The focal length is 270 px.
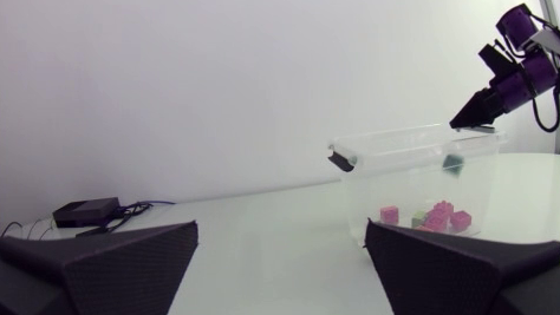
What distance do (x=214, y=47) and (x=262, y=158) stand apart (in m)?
0.363

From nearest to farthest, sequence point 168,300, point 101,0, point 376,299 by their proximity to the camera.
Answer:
point 168,300 → point 376,299 → point 101,0

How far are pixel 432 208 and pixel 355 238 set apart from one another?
0.145 metres

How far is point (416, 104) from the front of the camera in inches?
30.65

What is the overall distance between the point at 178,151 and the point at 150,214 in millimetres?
213

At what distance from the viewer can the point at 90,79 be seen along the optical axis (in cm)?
71.9

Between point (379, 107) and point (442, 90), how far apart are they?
0.255 meters

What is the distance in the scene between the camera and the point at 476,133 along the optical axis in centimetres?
39.1

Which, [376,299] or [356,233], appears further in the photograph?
[356,233]

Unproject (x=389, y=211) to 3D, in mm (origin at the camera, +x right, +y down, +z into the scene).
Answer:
(153, 76, 348)

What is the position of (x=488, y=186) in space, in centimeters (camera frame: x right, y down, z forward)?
(35.0, 4.9, 34.9)

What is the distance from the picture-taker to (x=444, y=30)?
72.7cm

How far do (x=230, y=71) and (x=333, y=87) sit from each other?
0.999 ft

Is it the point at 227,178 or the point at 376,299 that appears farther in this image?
the point at 227,178

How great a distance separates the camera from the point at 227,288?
367mm

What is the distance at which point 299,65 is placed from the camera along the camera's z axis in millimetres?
744

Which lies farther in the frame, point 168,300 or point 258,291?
point 258,291

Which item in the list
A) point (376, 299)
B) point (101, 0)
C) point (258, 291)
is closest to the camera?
point (376, 299)

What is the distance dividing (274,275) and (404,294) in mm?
350

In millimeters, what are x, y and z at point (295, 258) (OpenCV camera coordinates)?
(27, 172, 430)

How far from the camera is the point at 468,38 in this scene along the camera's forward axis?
0.733m

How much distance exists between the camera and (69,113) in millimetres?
737

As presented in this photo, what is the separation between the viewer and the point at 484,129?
369mm
